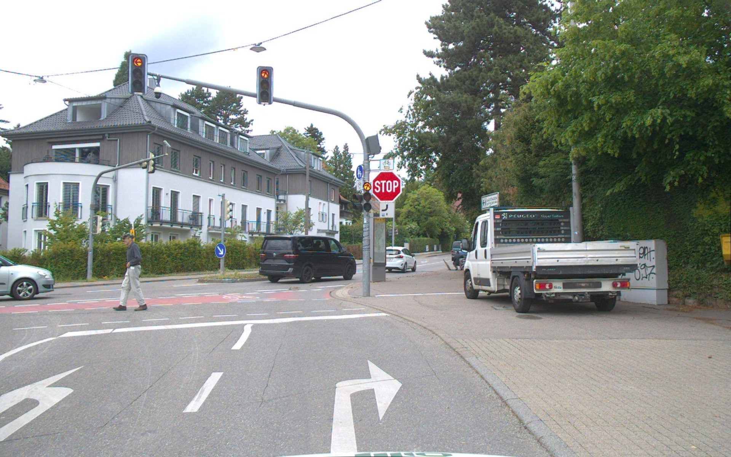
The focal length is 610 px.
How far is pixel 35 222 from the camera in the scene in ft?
137

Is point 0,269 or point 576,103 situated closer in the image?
point 576,103

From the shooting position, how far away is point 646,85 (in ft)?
39.9

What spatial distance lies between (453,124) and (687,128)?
50.5 ft

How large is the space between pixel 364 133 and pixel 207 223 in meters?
34.9

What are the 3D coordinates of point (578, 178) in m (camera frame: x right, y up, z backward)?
(5.57, 1.20, -16.53)

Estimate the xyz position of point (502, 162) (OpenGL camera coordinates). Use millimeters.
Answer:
(4619, 2104, -21633)

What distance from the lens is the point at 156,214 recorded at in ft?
145

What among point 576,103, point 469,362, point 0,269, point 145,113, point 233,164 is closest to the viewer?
point 469,362

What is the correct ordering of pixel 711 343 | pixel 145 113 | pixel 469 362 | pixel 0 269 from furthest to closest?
pixel 145 113 > pixel 0 269 > pixel 711 343 > pixel 469 362

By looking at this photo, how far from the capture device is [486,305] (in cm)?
1400

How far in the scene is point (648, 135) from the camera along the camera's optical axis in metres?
12.7

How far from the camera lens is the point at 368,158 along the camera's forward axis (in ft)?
59.3

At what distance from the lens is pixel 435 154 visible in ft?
99.0

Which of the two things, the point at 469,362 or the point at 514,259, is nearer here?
the point at 469,362

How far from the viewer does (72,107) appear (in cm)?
4629

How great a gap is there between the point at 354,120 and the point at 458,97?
902 centimetres

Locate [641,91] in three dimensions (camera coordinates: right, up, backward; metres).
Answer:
(5.41, 2.55, -12.31)

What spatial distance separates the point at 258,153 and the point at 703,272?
5233 centimetres

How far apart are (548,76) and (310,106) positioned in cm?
700

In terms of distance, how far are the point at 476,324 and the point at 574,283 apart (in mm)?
2584

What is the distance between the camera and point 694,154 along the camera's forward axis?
12.4 m
